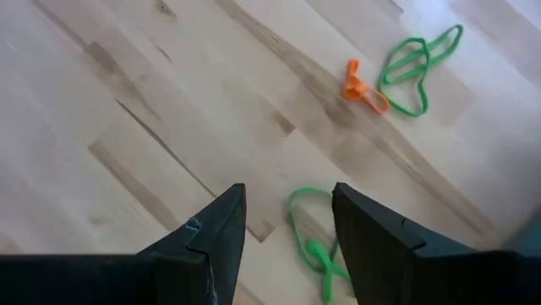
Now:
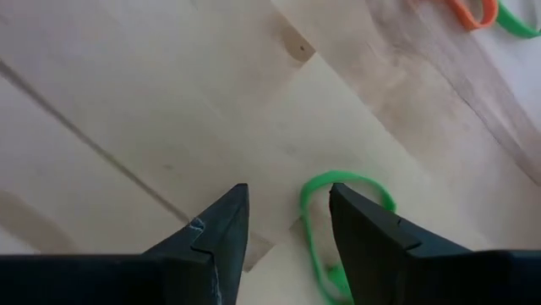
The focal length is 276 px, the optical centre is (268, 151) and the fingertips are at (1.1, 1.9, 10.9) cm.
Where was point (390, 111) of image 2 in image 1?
[337, 156]
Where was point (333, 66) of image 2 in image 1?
[304, 134]
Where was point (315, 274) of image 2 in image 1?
[299, 248]
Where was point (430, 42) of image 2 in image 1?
[358, 121]
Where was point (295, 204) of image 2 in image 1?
[284, 205]
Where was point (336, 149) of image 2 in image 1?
[308, 176]
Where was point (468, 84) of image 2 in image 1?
[383, 141]
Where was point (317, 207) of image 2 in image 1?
[301, 207]
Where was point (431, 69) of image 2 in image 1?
[360, 134]
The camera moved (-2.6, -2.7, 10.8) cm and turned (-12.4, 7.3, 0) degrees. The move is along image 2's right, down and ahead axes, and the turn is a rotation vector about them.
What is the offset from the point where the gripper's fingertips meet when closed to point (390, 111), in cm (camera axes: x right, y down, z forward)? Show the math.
Same point in image 1: (337, 156)
Lens distortion: small
With the camera's turn undone = (337, 156) rotated by (12.4, -7.3, 0) degrees = (301, 96)
Parallax in x = 301 − 390 = -89 px
Pixels from centre = 301 − 268 = 33 px
Depth = (focal length × move right − pixels from centre × move ahead) / parallax = (276 × (-2.6) − 33 × 10.8) / (-89) = (-717.6 − 356.4) / (-89) = -1074 / (-89) = 12.1 cm
Right of the camera = (x − centre x) × depth / focal length = (390 − 268) × 12.1 / 276 = 5.3 cm
Down from the camera = (y − centre y) × depth / focal length = (111 − 151) × 12.1 / 276 = -1.8 cm
Offset = (right, down, depth) − fingertips = (5.3, -1.8, 12.1) − (1.1, 1.9, 10.9) = (4.2, -3.7, 1.2) cm
Between the fingers? no
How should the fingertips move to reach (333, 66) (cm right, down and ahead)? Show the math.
Same point in image 1: (304, 134)
Lens distortion: small
With the camera's turn undone = (304, 134) rotated by (12.4, -7.3, 0) degrees = (269, 73)
Parallax in x = 269 − 333 = -64 px
Pixels from centre = 269 − 268 = 1 px
Depth = (focal length × move right − pixels from centre × move ahead) / parallax = (276 × (-2.6) − 1 × 10.8) / (-64) = (-717.6 − 10.8) / (-64) = -728.4 / (-64) = 11.4 cm
Right of the camera = (x − centre x) × depth / focal length = (333 − 268) × 11.4 / 276 = 2.7 cm
Down from the camera = (y − centre y) × depth / focal length = (66 − 151) × 11.4 / 276 = -3.5 cm
Offset = (right, down, depth) − fingertips = (2.7, -3.5, 11.4) − (1.1, 1.9, 10.9) = (1.6, -5.4, 0.5) cm
Between the fingers? no
